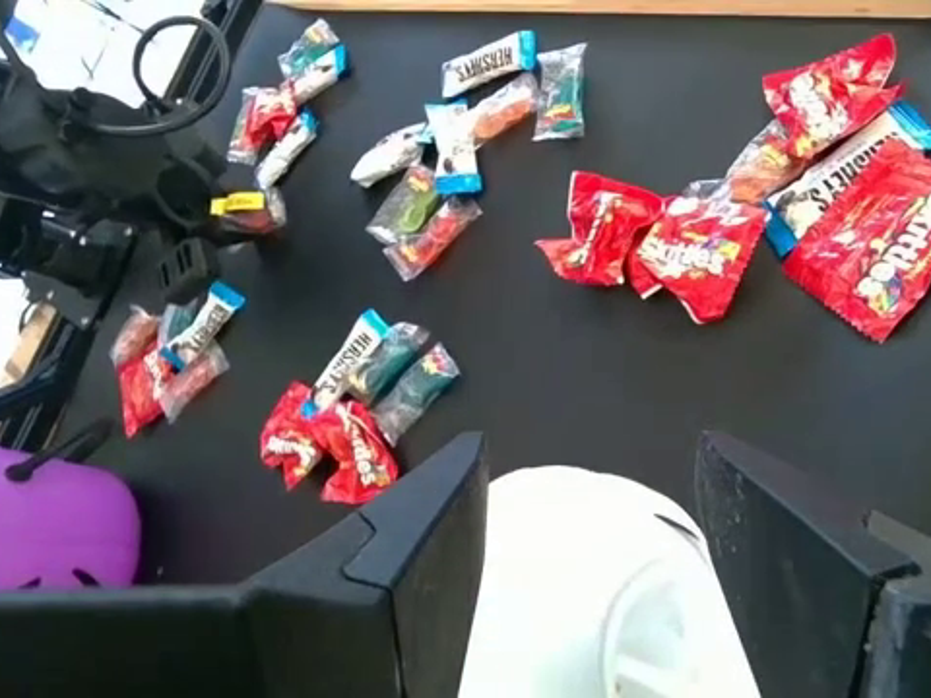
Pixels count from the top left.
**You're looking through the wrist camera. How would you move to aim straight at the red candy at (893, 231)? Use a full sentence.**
Along its own axes, the gripper should go toward the red candy at (893, 231) by 15.7 centimetres to the right and 0.3 centimetres up.

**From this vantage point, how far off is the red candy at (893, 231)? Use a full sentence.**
Measured from the camera, the red candy at (893, 231) is 29.8 centimetres away.

